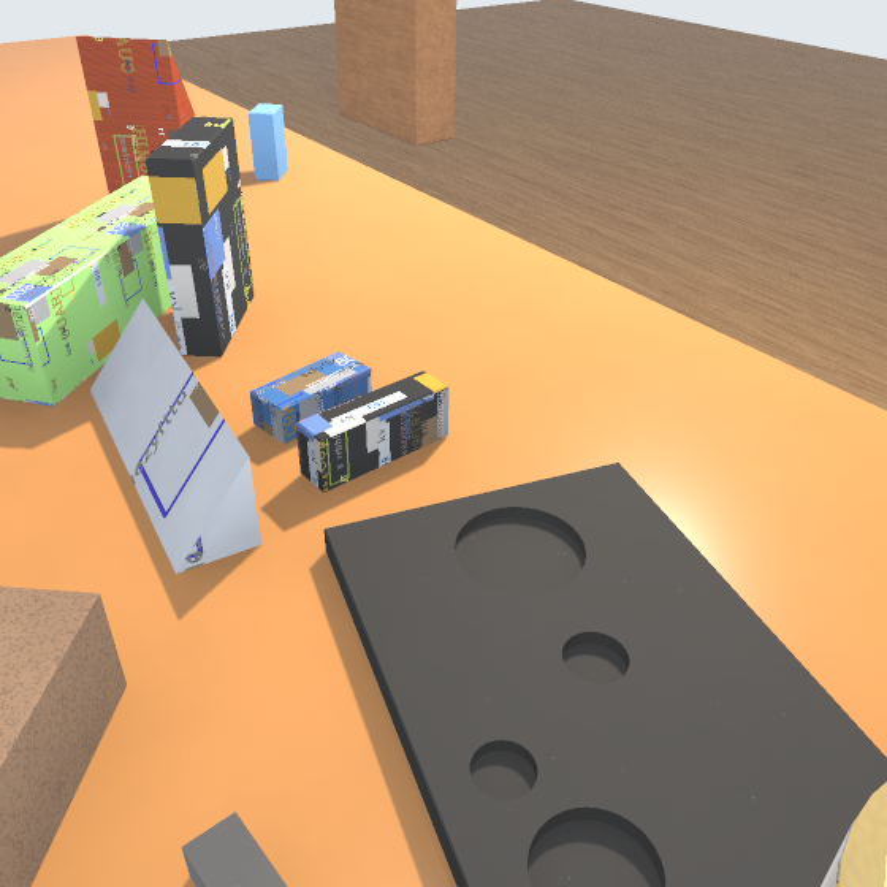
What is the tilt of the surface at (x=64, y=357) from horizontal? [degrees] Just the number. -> 90
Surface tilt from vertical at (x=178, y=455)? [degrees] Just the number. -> 39
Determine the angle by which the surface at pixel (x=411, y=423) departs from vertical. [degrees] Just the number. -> 0
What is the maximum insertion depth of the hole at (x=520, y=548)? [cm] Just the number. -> 0.5
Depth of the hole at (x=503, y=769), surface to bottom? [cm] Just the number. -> 0.5
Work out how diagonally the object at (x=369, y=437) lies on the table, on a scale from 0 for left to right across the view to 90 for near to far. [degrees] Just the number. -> 40
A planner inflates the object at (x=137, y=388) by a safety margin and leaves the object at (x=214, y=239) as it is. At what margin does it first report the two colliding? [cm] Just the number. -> 1.9
